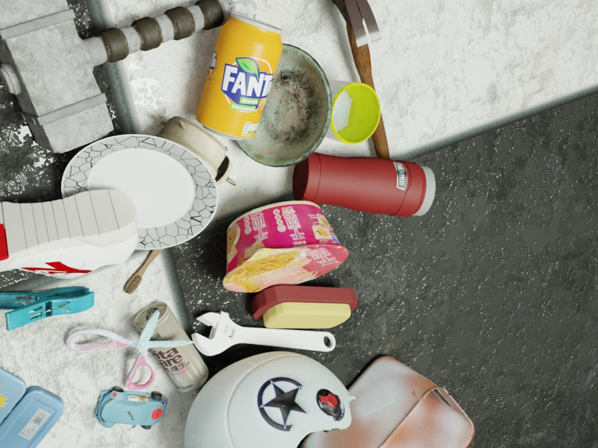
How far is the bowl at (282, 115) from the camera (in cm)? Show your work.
Opposite edges: (312, 56), (259, 163)
True size ≈ 15.8 cm
Size in pixels = sqrt((312 - 259)^2 + (163 - 56)^2) = 119 px
Focal length ≈ 620 px
Distance = focal length * true size / size in pixels = 620 * 15.8 / 119 = 82.3 cm
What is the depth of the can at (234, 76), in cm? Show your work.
Opposite edges: (257, 20), (222, 135)
True size ≈ 15.0 cm
Size in pixels = sqrt((257 - 222)^2 + (135 - 20)^2) = 120 px
Distance = focal length * true size / size in pixels = 620 * 15.0 / 120 = 77.5 cm
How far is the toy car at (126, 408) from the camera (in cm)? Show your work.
Opposite edges: (96, 404), (164, 413)
True size ≈ 10.0 cm
Size in pixels = sqrt((164 - 96)^2 + (413 - 404)^2) = 69 px
Distance = focal length * true size / size in pixels = 620 * 10.0 / 69 = 89.9 cm
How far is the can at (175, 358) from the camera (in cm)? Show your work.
Opposite edges: (144, 306), (197, 389)
True size ≈ 14.1 cm
Size in pixels = sqrt((197 - 144)^2 + (389 - 306)^2) = 98 px
Distance = focal length * true size / size in pixels = 620 * 14.1 / 98 = 89.2 cm
